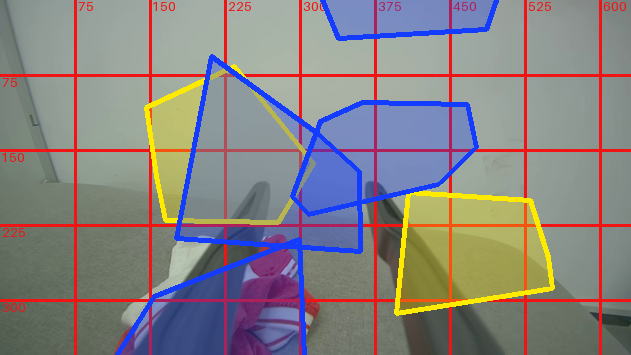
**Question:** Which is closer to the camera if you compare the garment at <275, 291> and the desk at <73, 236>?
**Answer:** The garment.

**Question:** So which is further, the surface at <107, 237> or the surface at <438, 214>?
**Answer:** The surface at <438, 214>.

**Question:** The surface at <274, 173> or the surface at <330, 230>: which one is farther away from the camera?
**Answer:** The surface at <274, 173>.

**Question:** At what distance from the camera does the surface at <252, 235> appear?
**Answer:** Approximately 8.6 centimeters.

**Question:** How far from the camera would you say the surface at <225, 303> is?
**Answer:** Approximately 6.7 centimeters.

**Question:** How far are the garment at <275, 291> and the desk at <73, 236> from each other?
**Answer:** Approximately 35.1 centimeters.

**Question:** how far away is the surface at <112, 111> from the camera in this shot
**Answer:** Approximately 69.3 centimeters.

